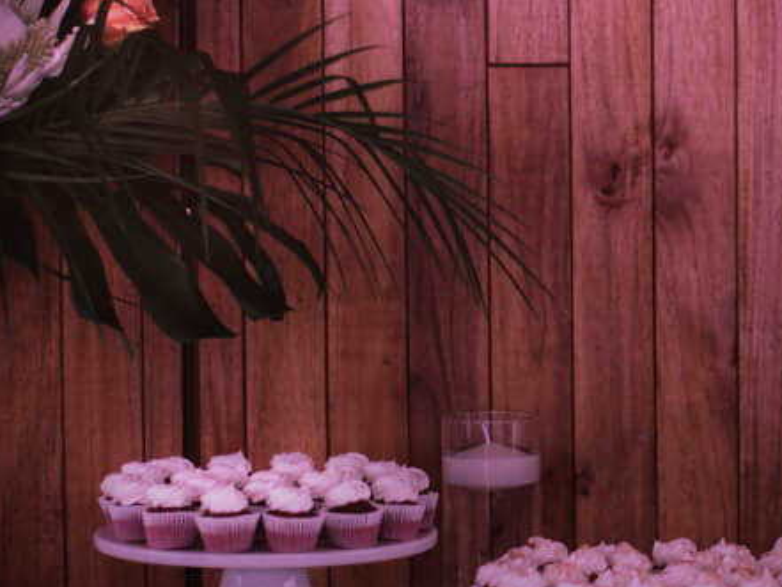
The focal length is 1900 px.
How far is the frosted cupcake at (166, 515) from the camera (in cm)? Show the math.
Opposite edges: (169, 481), (169, 550)
Physical span: about 7.6 cm
Span in the image = 550 - 481 = 69 px
Distance from the camera = focal length * physical span / span in the image = 1900 * 7.6 / 69 = 209.3 cm
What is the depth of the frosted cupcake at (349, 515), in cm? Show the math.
Opposite edges: (353, 479), (353, 549)
Physical span: about 7.6 cm
Span in the image = 549 - 479 = 70 px
Distance from the camera = focal length * physical span / span in the image = 1900 * 7.6 / 70 = 206.3 cm
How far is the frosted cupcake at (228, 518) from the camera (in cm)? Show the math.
Opposite edges: (228, 482), (228, 554)
Physical span: about 7.7 cm
Span in the image = 554 - 482 = 72 px
Distance from the camera = focal length * physical span / span in the image = 1900 * 7.7 / 72 = 203.2 cm
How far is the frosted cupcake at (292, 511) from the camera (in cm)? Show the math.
Opposite edges: (291, 480), (291, 554)
Physical span: about 7.9 cm
Span in the image = 554 - 480 = 74 px
Distance from the camera = focal length * physical span / span in the image = 1900 * 7.9 / 74 = 202.8 cm
